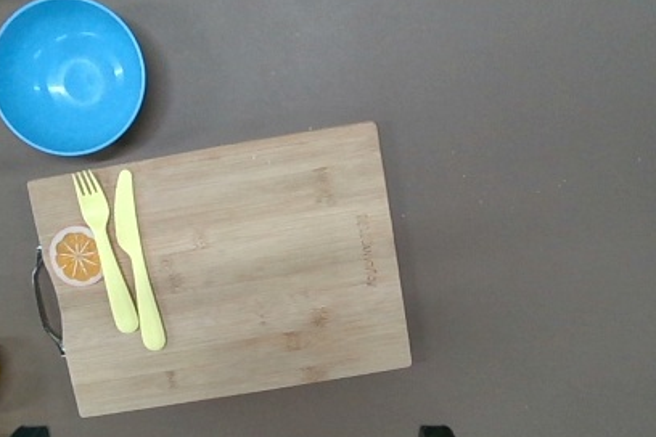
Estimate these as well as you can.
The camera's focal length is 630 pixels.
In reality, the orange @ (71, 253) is forty-six millimetres wide.
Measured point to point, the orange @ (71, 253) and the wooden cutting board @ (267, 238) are one hundred eighty-five millimetres apart.
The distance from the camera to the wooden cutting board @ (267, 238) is five hundred eighty-three millimetres.
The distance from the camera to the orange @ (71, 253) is five hundred eighty-four millimetres.
